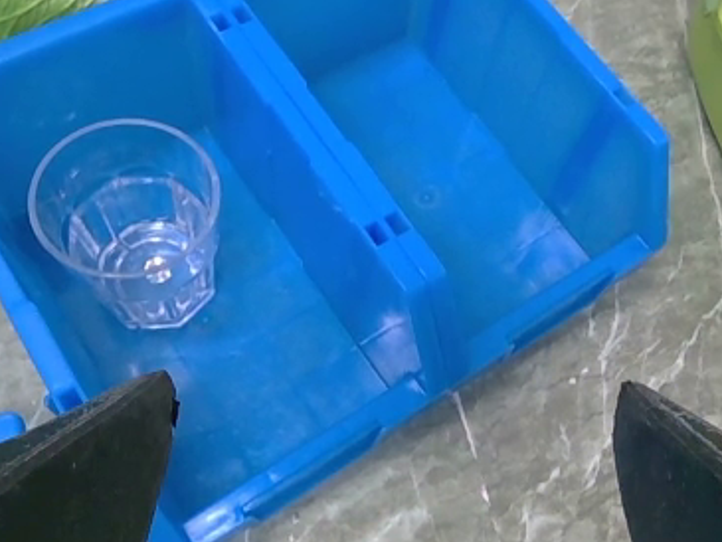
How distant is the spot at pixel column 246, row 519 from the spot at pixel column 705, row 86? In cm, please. The vector from the spot at pixel column 705, row 86 to the spot at pixel column 246, row 519 has a length of 40.6 centimeters.
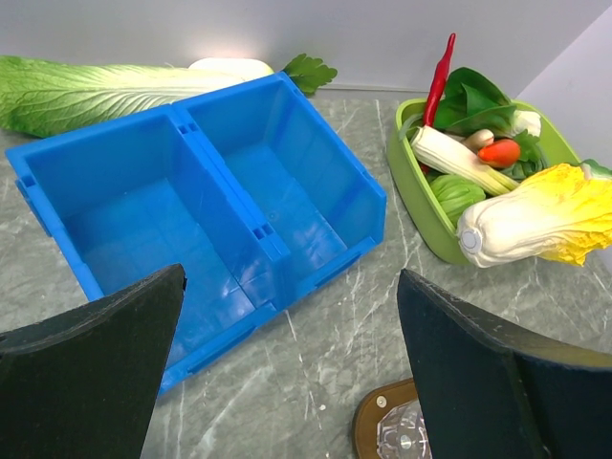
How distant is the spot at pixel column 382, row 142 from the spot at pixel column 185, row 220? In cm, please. The vector from the spot at pixel column 185, row 220 to the spot at pixel column 382, row 142 has a length of 35.5 centimeters.
